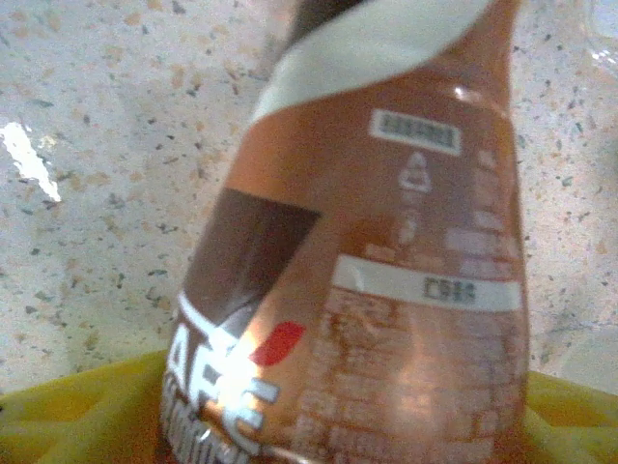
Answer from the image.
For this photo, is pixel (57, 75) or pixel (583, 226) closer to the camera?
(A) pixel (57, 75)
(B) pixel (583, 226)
A
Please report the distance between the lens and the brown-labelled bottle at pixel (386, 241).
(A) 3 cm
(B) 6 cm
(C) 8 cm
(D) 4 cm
B
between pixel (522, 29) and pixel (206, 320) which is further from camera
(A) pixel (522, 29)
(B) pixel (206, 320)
A
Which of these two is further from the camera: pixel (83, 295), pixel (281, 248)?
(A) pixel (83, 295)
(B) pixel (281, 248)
A
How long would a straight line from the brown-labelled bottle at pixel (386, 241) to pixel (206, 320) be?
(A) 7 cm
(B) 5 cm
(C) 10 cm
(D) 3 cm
D
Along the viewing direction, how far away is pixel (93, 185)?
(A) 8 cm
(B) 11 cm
A
